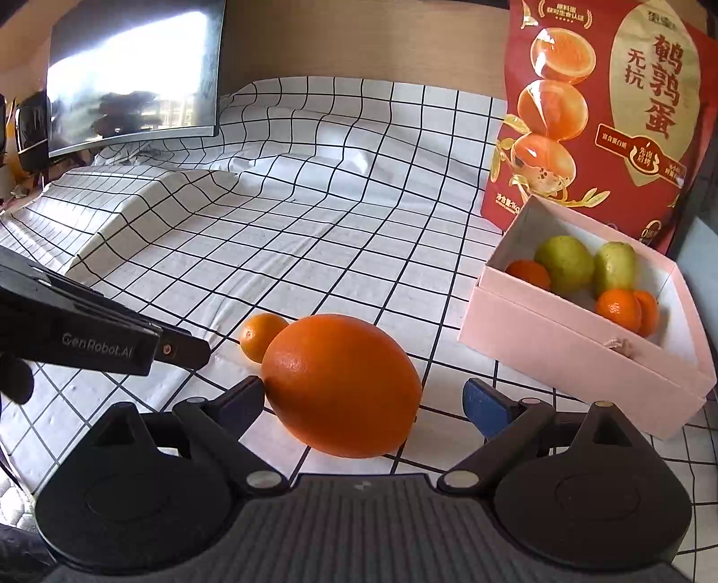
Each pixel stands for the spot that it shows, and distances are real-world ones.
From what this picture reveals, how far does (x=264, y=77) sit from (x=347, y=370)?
544mm

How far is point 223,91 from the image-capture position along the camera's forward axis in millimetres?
475

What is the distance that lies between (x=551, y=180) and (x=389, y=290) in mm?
224

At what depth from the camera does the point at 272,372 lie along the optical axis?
0.128m

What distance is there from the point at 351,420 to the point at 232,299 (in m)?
0.183

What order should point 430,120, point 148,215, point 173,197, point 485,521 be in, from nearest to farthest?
1. point 485,521
2. point 148,215
3. point 173,197
4. point 430,120

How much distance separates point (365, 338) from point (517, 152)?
0.332 m

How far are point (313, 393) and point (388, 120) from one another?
44.3 cm

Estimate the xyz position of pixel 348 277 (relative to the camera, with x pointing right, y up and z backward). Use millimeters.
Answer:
(-14, 23, -296)

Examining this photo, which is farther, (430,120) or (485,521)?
(430,120)

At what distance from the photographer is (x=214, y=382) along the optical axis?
0.653ft

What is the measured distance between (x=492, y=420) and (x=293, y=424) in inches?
3.02

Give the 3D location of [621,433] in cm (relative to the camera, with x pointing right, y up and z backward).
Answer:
(6.7, -3.4, -6.3)

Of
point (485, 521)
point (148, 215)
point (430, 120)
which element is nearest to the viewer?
point (485, 521)

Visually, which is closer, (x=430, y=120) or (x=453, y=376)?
(x=453, y=376)

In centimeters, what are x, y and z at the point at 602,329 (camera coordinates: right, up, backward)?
(14.6, -1.6, -16.5)

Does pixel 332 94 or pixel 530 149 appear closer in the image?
pixel 530 149

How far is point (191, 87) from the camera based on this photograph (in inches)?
14.25

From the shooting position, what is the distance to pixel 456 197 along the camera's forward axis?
416 millimetres

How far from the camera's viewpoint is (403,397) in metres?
0.127

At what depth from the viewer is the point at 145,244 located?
0.331 meters

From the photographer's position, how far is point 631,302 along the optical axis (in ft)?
0.708

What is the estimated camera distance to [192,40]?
324 mm
